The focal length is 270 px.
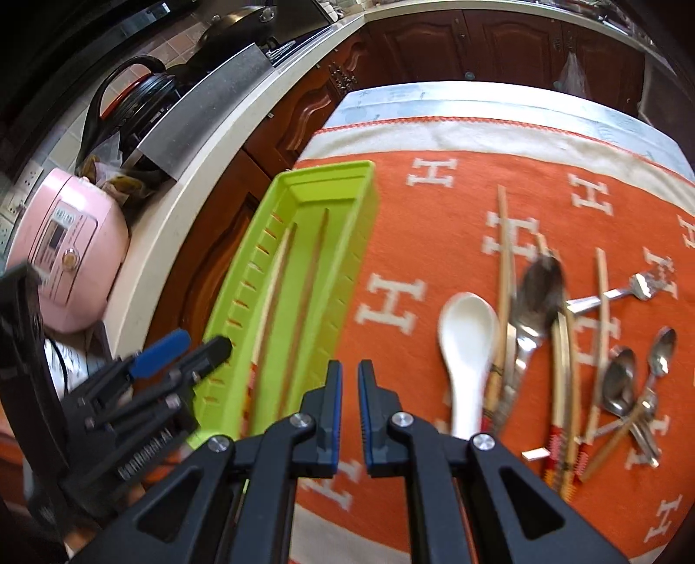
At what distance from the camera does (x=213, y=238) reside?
0.349 meters

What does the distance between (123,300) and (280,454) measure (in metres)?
0.321

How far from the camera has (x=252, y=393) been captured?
0.744ft

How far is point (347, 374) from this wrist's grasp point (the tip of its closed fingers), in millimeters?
77

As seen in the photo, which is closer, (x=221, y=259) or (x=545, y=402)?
(x=545, y=402)

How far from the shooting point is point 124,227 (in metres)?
0.306

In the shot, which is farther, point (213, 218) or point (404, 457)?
point (213, 218)

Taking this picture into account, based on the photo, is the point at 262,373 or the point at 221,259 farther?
the point at 221,259

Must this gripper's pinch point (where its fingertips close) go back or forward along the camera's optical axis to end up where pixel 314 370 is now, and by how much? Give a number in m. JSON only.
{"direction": "forward", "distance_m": 0.053}

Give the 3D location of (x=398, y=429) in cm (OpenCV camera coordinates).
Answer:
(1.6, 4.0, 7.4)

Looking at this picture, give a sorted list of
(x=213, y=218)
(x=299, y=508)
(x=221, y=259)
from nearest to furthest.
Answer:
(x=299, y=508) < (x=213, y=218) < (x=221, y=259)

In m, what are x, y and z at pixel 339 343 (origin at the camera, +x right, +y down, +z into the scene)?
(-0.008, 0.036, 0.216)

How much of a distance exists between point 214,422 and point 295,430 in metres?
0.209

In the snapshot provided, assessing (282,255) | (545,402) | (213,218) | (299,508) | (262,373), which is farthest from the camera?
(213,218)

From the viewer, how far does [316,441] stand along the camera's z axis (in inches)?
2.89

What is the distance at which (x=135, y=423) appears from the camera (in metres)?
0.078

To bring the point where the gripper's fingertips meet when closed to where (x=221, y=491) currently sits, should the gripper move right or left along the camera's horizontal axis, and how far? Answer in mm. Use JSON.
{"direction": "left", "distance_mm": 34}

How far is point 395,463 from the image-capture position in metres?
0.067

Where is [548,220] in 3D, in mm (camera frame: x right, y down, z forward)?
(175, -69, 177)

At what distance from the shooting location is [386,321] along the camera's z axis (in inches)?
8.12

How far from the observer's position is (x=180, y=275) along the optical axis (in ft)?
1.006

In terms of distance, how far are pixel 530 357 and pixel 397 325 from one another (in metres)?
0.105

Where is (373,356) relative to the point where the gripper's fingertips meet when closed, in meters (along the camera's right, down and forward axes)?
(0.018, 0.008, 0.071)

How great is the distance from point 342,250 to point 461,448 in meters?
0.153

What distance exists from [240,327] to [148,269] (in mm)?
144

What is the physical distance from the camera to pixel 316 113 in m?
0.490

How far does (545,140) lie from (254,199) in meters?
0.438
